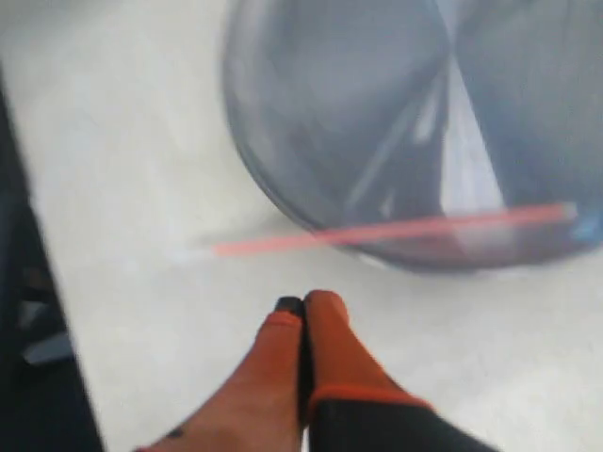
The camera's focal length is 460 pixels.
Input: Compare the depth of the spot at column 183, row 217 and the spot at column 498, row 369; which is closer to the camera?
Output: spot at column 498, row 369
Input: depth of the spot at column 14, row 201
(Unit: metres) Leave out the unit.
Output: 0.297
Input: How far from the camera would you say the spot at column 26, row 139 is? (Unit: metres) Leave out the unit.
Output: 0.319
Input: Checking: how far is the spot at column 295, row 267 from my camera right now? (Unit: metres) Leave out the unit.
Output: 0.255
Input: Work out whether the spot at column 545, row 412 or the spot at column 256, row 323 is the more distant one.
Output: spot at column 256, row 323
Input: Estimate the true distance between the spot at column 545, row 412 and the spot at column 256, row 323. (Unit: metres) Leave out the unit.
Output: 0.145
